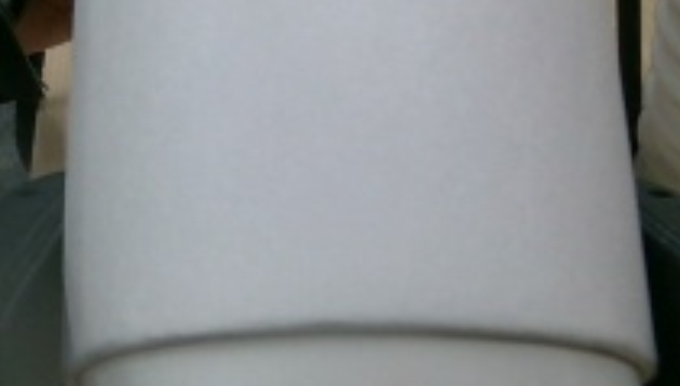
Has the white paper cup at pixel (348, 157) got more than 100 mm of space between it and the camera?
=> no
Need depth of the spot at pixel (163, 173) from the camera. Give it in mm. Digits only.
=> 60
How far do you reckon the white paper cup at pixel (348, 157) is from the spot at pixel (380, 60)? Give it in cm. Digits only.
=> 0.9
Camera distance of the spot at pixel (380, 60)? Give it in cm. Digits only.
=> 6.1
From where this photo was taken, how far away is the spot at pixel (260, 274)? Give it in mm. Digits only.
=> 55
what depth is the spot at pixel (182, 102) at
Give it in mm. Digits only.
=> 61
